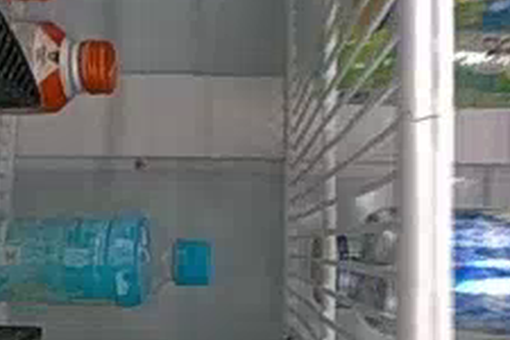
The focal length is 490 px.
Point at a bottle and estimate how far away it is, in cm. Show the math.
Position in the image: (82, 259)
Opposite edges: (54, 303), (56, 219)
Size in pixels = sqrt((56 - 54)**2 + (303 - 219)**2) = 84 px
True size ~ 5.5 cm
Depth = focal length * true size / size in pixels = 490 * 5.5 / 84 = 32.1 cm
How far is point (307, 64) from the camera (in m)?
0.446
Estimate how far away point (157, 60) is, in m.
0.502
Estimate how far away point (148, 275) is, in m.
0.324
